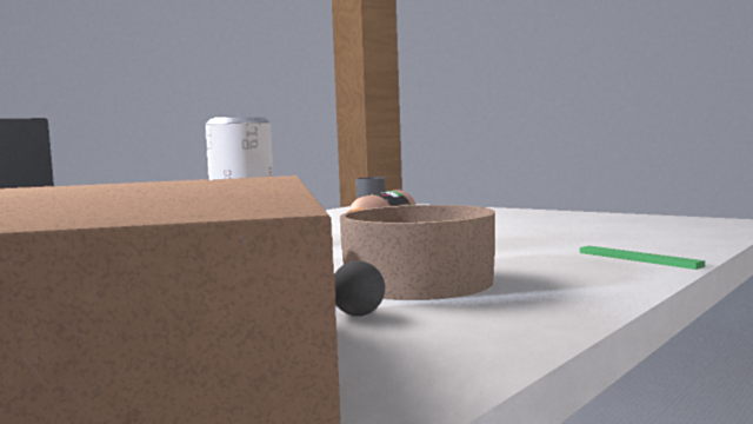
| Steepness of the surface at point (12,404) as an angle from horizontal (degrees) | 90 degrees |
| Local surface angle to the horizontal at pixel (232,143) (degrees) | 90 degrees |
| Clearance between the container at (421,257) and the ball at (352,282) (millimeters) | 25 mm |
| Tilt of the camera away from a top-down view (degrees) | 84 degrees |
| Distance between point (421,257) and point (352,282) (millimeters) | 67 mm |
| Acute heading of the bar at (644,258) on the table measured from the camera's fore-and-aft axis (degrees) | 36 degrees |
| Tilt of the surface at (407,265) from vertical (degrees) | 3 degrees |
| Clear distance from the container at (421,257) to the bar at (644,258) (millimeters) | 128 mm |
